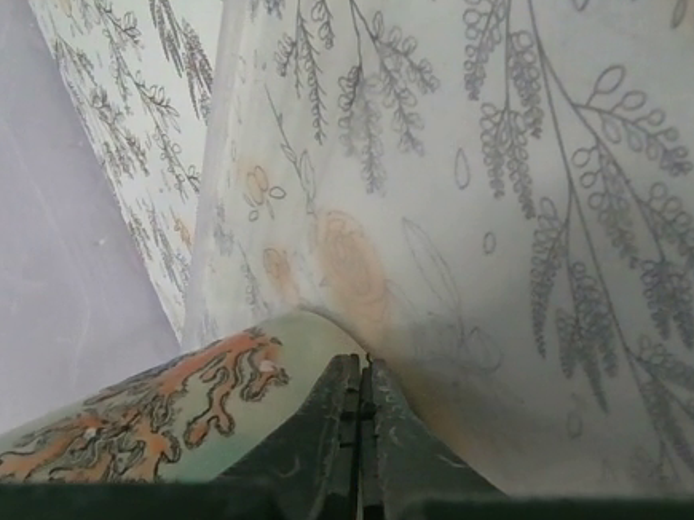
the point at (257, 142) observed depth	6.8 in
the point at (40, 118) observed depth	12.0 in
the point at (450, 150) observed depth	4.6 in
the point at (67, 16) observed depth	10.3 in
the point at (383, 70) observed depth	4.8 in
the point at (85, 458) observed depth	5.1 in
